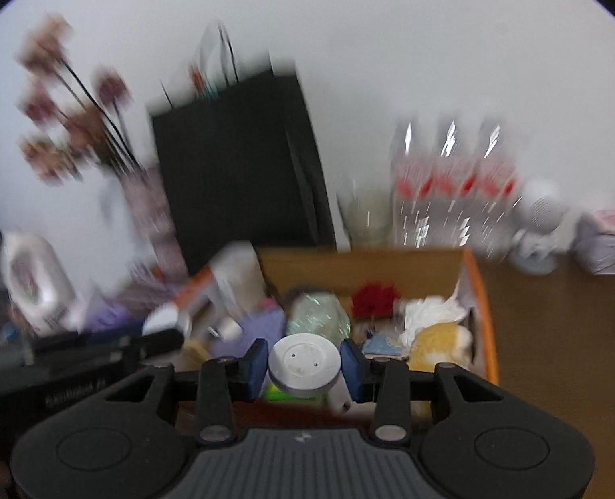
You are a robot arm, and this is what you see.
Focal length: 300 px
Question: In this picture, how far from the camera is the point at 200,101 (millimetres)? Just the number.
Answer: 385

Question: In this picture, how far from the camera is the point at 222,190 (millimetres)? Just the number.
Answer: 431

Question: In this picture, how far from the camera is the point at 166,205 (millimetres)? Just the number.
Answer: 504

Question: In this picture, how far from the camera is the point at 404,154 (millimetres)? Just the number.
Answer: 396

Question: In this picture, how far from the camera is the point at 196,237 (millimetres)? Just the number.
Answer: 482

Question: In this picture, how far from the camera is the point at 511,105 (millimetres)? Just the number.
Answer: 327

